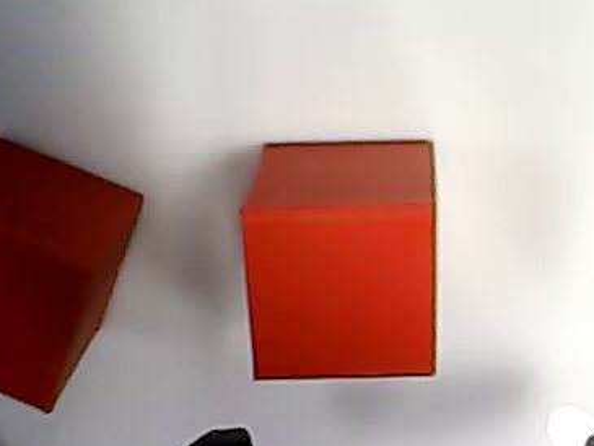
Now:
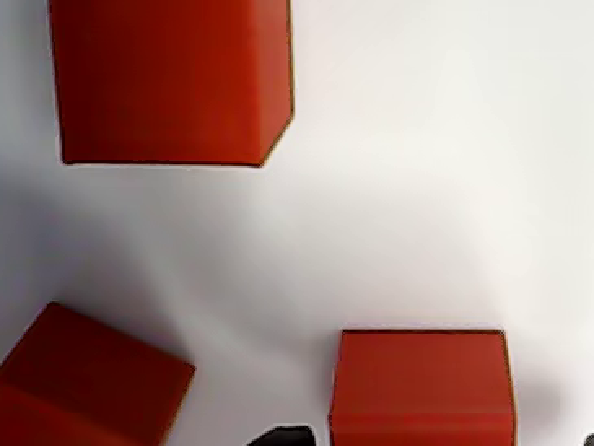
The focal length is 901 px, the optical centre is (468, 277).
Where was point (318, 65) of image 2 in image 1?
out of view
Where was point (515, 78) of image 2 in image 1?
out of view
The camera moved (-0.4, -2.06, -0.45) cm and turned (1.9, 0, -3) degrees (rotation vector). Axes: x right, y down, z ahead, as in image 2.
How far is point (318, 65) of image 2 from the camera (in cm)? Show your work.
Same point in image 1: out of view, so can't triangulate
Estimated depth ≈ 9.5 cm
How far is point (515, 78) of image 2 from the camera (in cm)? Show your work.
Same point in image 1: out of view, so can't triangulate
Estimated depth ≈ 9.6 cm
